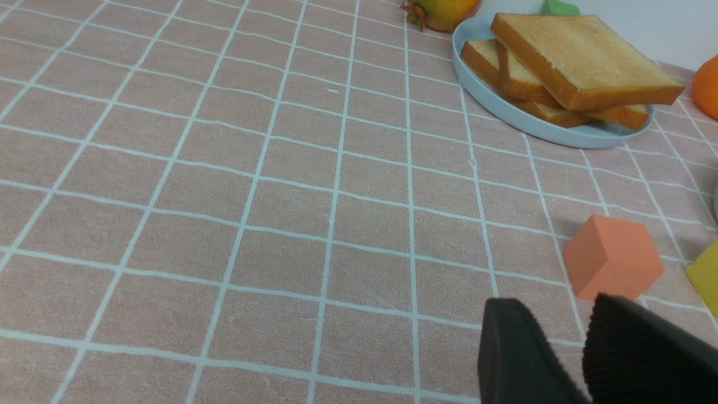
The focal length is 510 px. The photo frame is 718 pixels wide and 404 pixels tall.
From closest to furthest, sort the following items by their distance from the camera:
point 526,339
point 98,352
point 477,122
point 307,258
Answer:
point 526,339 → point 98,352 → point 307,258 → point 477,122

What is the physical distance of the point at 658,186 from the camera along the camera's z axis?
404 mm

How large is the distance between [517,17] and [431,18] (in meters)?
0.083

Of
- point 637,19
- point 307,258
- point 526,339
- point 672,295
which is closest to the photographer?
point 526,339

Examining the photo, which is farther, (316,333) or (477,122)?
(477,122)

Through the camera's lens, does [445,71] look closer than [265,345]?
No

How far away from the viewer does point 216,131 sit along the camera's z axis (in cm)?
29.3

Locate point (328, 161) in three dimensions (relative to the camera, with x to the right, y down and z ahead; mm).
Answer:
(-20, -28, 306)

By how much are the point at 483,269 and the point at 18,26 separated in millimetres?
310

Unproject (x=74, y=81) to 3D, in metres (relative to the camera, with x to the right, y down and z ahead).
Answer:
(-0.161, -0.071, 0.285)

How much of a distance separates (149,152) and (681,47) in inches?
22.32

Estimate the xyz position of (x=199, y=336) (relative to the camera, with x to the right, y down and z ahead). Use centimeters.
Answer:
(-6.4, 5.1, 19.9)

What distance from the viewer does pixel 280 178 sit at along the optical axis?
11.08 inches

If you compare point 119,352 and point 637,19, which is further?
point 637,19

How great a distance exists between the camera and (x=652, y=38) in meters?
0.551

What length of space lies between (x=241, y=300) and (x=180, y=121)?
126 millimetres

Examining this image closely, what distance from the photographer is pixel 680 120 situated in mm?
511

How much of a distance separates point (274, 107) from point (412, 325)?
17.2 centimetres

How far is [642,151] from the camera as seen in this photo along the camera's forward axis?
43.8 centimetres

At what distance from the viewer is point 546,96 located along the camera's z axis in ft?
1.295

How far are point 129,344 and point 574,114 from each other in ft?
1.164

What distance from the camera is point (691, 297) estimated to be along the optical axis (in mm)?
313

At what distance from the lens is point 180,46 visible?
346mm
